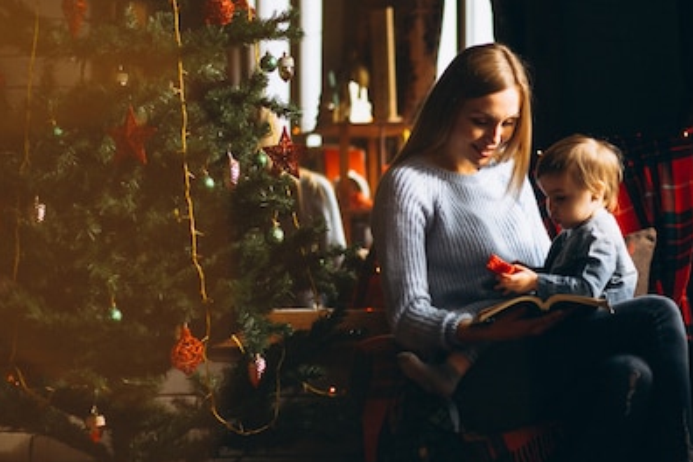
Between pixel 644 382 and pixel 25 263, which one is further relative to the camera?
pixel 25 263

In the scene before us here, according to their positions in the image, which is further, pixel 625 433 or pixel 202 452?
pixel 202 452

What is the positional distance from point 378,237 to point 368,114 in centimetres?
371

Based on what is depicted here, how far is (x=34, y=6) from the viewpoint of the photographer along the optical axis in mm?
4473

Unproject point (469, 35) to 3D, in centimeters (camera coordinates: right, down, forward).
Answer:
(61, -97, 805)

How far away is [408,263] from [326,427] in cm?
74

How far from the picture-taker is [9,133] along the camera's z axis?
4022 millimetres

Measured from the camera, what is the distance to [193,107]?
158 inches

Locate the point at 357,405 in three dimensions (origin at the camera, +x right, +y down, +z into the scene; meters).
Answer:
(0.03, 0.42, 3.91)

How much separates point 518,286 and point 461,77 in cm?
50

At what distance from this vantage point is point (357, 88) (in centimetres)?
738

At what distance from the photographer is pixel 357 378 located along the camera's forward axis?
148 inches

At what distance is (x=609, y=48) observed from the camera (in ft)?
18.0

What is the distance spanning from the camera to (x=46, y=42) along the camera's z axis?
3.98 metres

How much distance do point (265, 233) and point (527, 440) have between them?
1.00 meters

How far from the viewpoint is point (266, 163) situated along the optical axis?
407 cm

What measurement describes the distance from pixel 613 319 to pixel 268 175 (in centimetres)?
105

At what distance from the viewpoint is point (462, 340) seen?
3.45m

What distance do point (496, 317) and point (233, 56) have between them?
5655mm

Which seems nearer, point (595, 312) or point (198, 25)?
point (595, 312)

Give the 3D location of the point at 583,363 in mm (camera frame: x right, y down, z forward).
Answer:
(502, 280, 3422)
